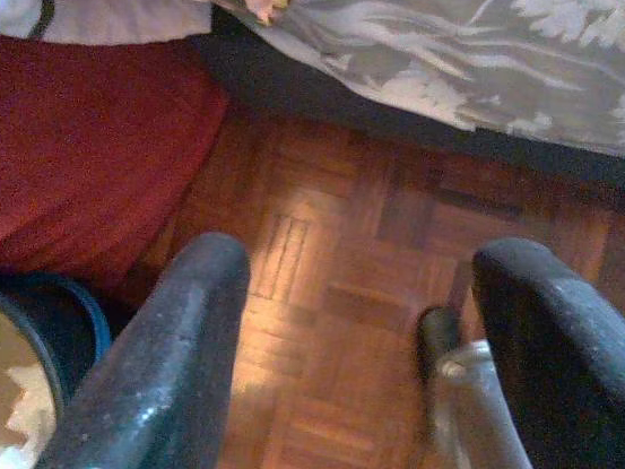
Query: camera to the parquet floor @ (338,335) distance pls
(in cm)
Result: About 66.1 cm.
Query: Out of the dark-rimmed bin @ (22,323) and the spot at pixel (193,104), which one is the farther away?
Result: That's the spot at pixel (193,104).
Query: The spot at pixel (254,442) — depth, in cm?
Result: Close to 66.1 cm.
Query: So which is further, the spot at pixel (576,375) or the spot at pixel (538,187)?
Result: The spot at pixel (538,187) lies farther out.
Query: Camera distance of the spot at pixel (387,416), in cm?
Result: 64.1 cm or so.
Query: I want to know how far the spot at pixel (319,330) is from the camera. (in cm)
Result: Maybe 66.5 cm.
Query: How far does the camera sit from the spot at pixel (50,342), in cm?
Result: Around 41.9 cm.
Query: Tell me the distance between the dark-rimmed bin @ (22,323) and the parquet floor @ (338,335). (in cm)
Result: Approximately 39.2 cm.
